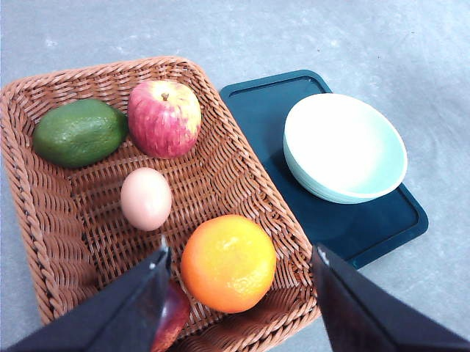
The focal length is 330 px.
Q: If the image were mistakenly rotated a full 360 degrees, which side of centre would the egg at [145, 192] land on, right or left?
A: left
Q: If the photo were read like a map with north at the top, which of the apple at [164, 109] or the egg at [145, 192] would be further south?
A: the egg
Q: Suppose the egg at [145, 192] is rotated so it points at the orange at [229, 254]. Does it then point left or right in the camera's view?
A: right
